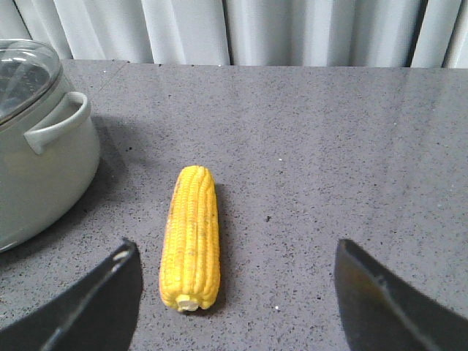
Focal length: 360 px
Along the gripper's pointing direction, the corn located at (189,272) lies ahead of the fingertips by 13.8 cm.
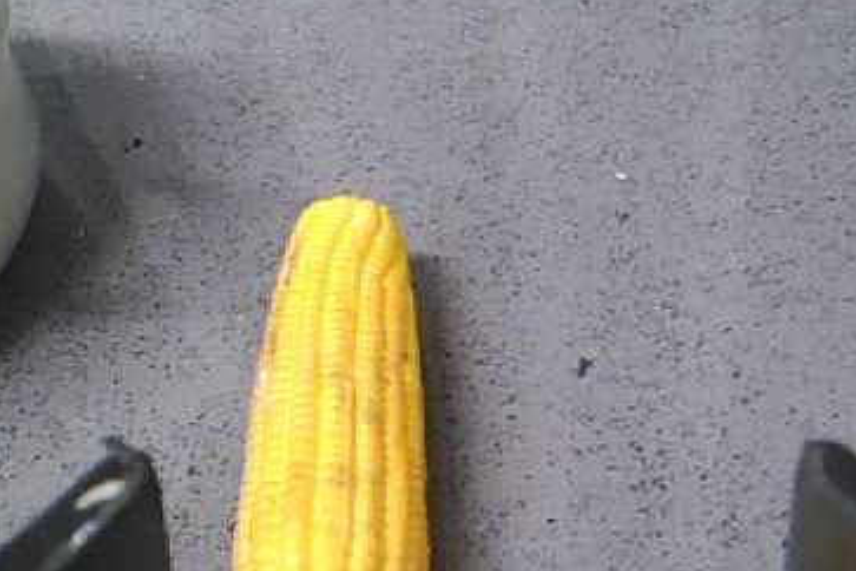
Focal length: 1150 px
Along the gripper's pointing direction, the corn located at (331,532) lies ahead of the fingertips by 14.1 cm.
